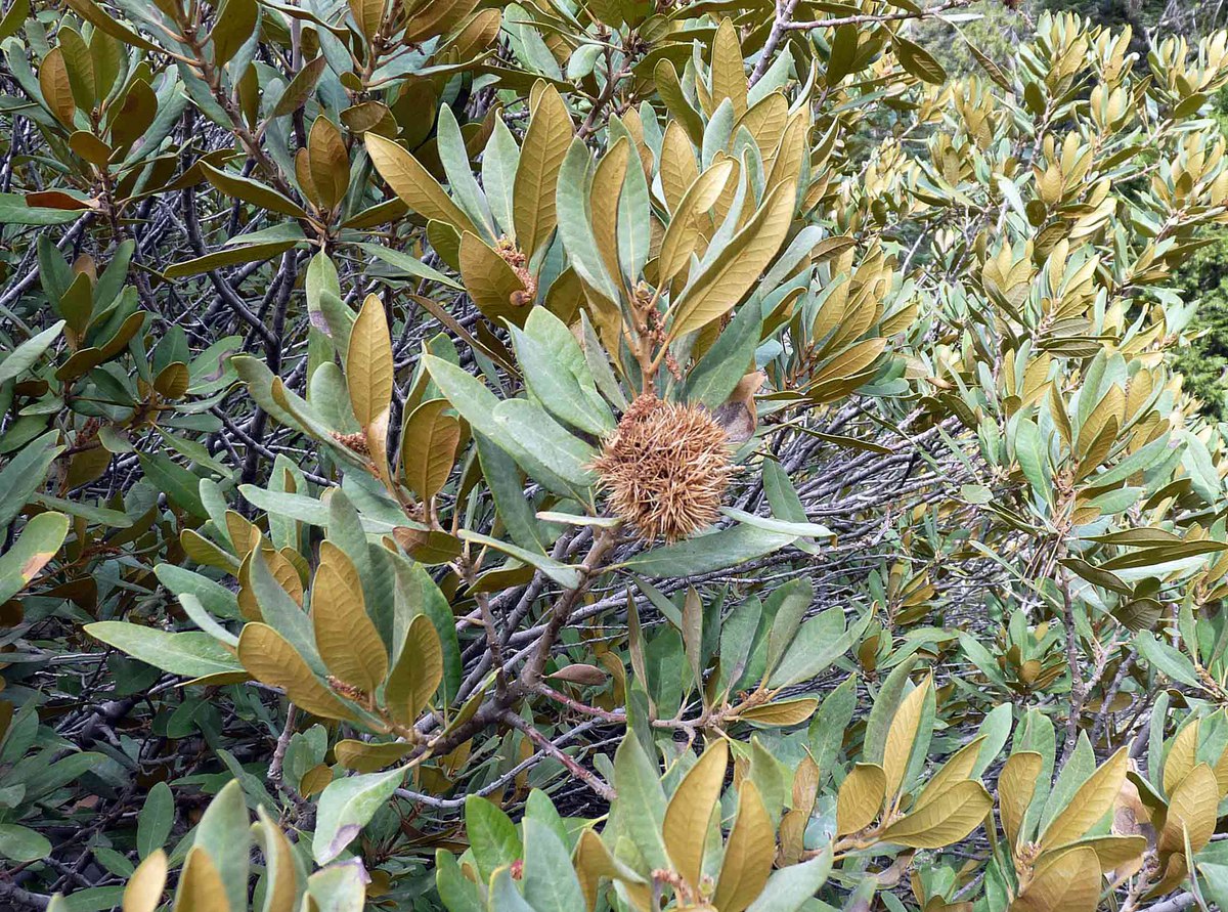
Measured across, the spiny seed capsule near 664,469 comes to 1.5 inches.
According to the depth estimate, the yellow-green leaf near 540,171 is 13.0 inches from the camera.
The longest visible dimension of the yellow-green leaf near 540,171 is 2.0 inches.
